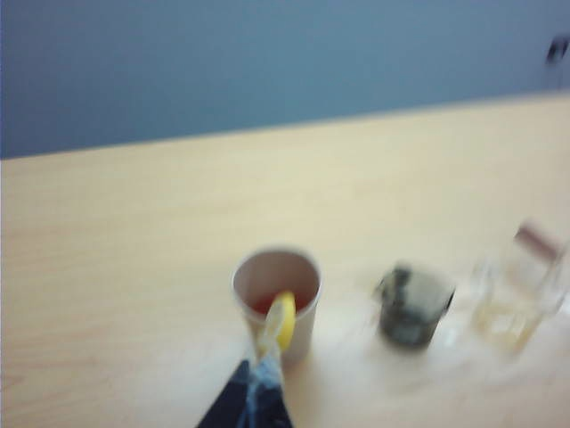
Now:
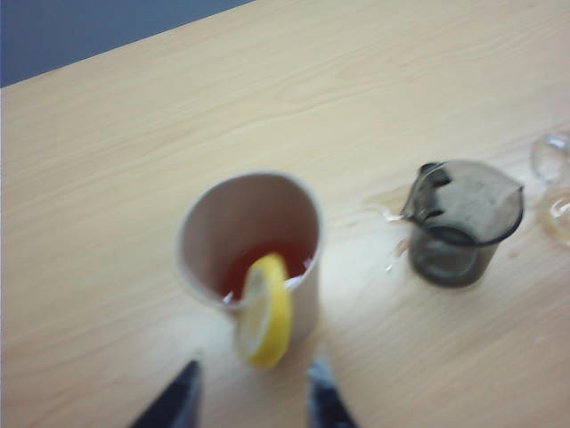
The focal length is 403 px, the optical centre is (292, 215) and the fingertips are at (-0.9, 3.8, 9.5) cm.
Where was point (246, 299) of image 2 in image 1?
[269, 317]
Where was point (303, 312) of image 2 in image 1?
[299, 338]
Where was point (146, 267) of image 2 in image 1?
[196, 294]
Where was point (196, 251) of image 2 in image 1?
[241, 286]
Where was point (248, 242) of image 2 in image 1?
[272, 289]
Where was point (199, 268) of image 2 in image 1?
[242, 295]
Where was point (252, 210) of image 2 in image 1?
[279, 270]
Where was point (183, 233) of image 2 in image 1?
[237, 274]
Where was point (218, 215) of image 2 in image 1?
[257, 269]
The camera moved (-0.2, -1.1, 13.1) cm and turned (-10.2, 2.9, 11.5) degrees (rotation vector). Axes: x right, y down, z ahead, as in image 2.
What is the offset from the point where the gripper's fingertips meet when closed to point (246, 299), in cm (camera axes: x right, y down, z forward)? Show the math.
In image 1: (269, 317)
Lens distortion: small
With the camera's turn undone = (269, 317) rotated by (10.2, -2.9, -11.5) degrees = (263, 248)
Disparity in y = 248 - 299 = -51 px
Pixels from centre = 248 - 215 = 33 px
Depth = (focal length * move down - pixels from centre * move ahead) / disparity = (403 * (-1.1) - 33 * 13.1) / (-51) = (-443.3 - 432.3) / (-51) = -875.6 / (-51) = 17.2 cm
Right of the camera = (x - centre x) * depth / focal length = (246 - 292) * 17.2 / 403 = -2.0 cm
Down from the camera = (y - centre y) * depth / focal length = (299 - 215) * 17.2 / 403 = 3.6 cm
Offset = (right, down, depth) - fingertips = (-2.0, 3.6, 17.2) - (-0.9, 3.8, 9.5) = (-1.1, -0.2, 7.7) cm
Would the fingertips close on that exact spot? no
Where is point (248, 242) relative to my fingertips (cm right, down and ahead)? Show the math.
In image 1: (272, 289)
Lens distortion: small
With the camera's turn undone = (272, 289) rotated by (10.2, -2.9, -11.5) degrees = (260, 221)
Disparity in y = 221 - 242 = -21 px
Pixels from centre = 221 - 215 = 6 px
Depth = (focal length * move down - pixels from centre * move ahead) / disparity = (403 * (-1.1) - 6 * 13.1) / (-21) = (-443.3 - 78.6) / (-21) = -521.9 / (-21) = 24.9 cm
Right of the camera = (x - centre x) * depth / focal length = (248 - 292) * 24.9 / 403 = -2.7 cm
Down from the camera = (y - centre y) * depth / focal length = (242 - 215) * 24.9 / 403 = 1.7 cm
Offset = (right, down, depth) - fingertips = (-2.7, 1.7, 24.9) - (-0.9, 3.8, 9.5) = (-1.8, -2.1, 15.4) cm
Would the fingertips close on that exact spot? no
